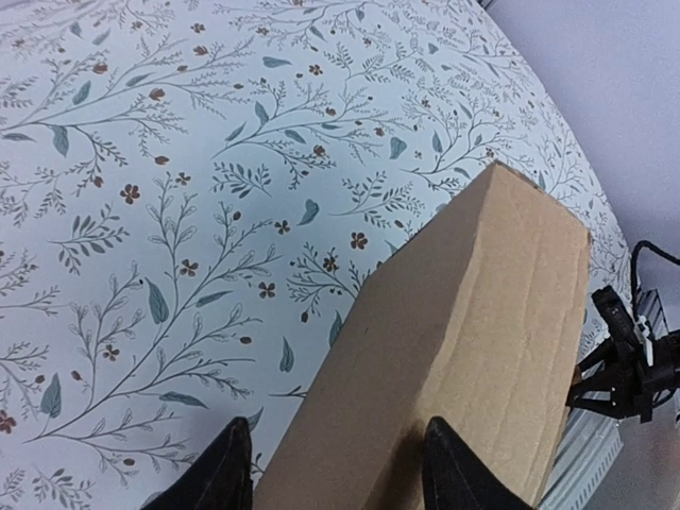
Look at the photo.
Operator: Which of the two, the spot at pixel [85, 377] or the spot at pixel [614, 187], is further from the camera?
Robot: the spot at pixel [614, 187]
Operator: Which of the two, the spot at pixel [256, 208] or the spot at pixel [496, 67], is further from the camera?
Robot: the spot at pixel [496, 67]
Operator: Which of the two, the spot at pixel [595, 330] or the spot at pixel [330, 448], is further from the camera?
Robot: the spot at pixel [595, 330]
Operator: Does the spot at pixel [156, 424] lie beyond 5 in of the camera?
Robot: yes
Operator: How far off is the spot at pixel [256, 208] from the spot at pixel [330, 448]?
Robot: about 7.9 in
